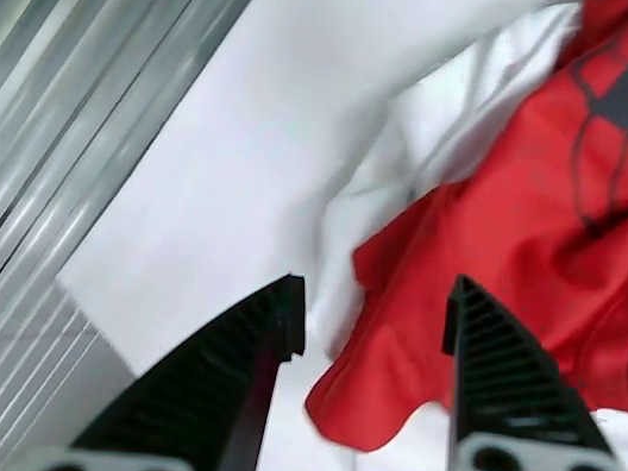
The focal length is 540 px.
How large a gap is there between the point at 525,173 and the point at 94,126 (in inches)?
10.44

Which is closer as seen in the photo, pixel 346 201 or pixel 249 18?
pixel 346 201

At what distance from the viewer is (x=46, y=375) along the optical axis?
0.480 meters

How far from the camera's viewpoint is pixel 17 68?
290 mm

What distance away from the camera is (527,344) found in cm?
10.2

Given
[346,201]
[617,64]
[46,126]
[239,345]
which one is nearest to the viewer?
[239,345]

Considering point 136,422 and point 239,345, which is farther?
point 239,345

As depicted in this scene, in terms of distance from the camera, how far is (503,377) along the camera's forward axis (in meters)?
0.094

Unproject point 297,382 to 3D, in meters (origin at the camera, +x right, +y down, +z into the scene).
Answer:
(-0.009, 0.081, 0.300)

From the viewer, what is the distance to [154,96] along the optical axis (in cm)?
35.9

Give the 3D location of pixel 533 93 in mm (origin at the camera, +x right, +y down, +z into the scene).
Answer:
(88, -57, 211)

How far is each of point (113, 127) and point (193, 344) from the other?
286 mm

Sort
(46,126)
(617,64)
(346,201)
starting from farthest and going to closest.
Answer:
(46,126), (346,201), (617,64)

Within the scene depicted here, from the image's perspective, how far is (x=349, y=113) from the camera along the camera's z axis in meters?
0.297

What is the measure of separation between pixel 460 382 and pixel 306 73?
0.248 meters

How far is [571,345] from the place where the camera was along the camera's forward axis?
0.718 ft

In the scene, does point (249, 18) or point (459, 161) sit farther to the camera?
point (249, 18)

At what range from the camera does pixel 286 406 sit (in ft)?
0.990

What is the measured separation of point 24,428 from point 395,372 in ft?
1.382

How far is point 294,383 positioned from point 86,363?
29.8 centimetres

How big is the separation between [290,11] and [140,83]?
4.31 inches

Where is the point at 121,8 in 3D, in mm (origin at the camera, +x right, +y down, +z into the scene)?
(-110, -130, 310)

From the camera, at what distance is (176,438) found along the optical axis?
84 mm
